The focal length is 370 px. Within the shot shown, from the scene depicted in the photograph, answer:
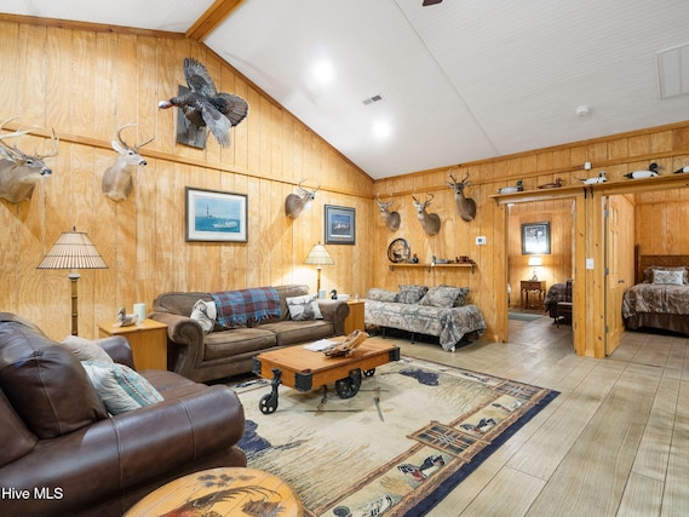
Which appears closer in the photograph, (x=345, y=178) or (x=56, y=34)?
(x=56, y=34)

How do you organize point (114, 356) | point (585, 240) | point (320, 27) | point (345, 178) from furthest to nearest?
point (345, 178) > point (585, 240) > point (320, 27) > point (114, 356)

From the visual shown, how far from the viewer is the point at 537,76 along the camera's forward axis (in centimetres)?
387

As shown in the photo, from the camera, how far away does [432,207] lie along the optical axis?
19.9 feet

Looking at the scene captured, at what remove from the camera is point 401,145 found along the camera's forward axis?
5.64 m

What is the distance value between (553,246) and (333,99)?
21.7 feet

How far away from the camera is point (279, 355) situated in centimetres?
312

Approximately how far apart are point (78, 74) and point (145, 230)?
161cm

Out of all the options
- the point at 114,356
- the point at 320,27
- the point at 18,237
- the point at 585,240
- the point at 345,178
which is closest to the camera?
the point at 114,356

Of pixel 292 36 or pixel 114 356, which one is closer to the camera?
pixel 114 356

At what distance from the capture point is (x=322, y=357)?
3047mm

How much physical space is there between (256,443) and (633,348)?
527 cm

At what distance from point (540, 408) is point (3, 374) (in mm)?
3414

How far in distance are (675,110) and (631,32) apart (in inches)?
50.7

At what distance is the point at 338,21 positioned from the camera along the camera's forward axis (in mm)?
3738

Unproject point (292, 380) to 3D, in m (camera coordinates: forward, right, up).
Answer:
(2.78, -0.40, -0.93)

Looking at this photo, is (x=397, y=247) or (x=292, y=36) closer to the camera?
(x=292, y=36)

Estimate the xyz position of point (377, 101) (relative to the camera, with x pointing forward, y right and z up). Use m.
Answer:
(4.76, 0.42, 2.04)

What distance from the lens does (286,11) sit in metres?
3.73

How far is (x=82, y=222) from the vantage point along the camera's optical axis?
3.57m

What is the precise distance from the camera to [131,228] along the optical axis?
12.7 ft

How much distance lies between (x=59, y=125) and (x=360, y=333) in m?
3.44

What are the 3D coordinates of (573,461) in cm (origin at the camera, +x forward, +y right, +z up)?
(224, 139, -124)
